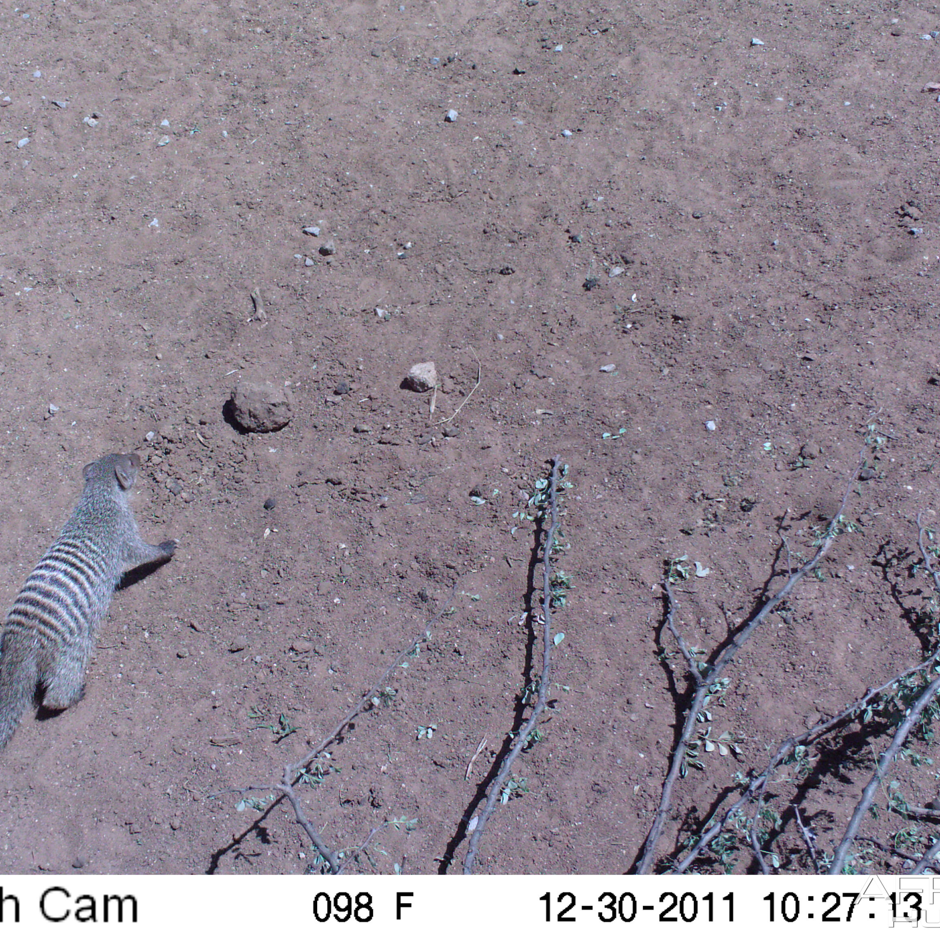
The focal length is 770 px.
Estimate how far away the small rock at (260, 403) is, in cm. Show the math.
Edge pixels: (229, 406), (290, 406)
True size ≈ 32.0 cm
Apparent size = 290 - 229 = 61 px
Distance from the camera = focal length · true size / apparent size = 770 · 32.0 / 61 = 403.9 cm
